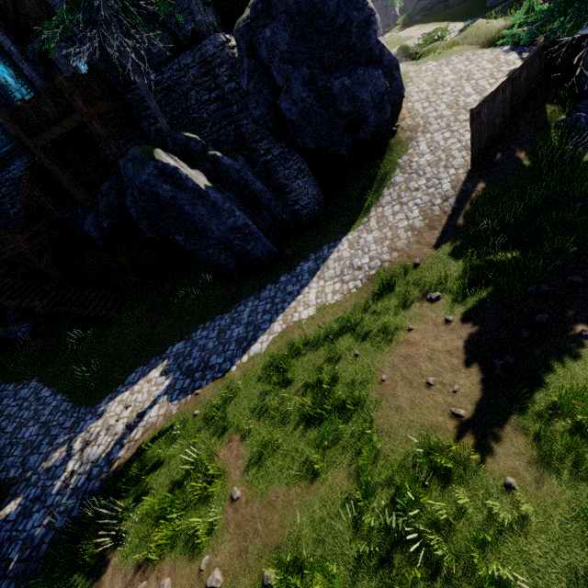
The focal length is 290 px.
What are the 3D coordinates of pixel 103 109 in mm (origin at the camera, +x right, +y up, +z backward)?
(-7786, 7524, -12008)

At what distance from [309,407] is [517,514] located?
437 cm

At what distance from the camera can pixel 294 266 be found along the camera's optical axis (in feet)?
41.5

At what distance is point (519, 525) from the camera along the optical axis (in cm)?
457

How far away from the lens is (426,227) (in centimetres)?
1020

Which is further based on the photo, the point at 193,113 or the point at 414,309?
the point at 193,113

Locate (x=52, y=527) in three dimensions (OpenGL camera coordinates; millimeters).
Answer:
(-6614, -6412, -8062)

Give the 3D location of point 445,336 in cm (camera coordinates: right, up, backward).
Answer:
(389, -110, -756)

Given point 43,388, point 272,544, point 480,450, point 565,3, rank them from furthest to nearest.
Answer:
1. point 43,388
2. point 565,3
3. point 272,544
4. point 480,450

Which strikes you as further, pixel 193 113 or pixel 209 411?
pixel 193 113

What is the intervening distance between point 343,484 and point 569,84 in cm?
1611

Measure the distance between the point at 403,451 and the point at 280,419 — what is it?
10.1ft

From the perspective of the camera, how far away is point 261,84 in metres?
11.3

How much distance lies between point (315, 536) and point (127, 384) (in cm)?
899

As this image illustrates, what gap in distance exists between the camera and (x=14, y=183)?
632 inches

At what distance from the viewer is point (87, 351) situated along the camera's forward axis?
541 inches

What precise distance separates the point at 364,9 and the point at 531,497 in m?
14.8

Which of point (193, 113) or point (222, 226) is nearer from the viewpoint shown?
point (222, 226)

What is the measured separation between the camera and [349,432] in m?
6.79

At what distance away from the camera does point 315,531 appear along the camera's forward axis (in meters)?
5.70

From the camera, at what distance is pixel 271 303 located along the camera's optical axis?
1144 centimetres

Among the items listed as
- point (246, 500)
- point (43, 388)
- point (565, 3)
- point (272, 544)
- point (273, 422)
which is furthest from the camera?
point (43, 388)

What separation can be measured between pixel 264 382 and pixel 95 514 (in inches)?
219
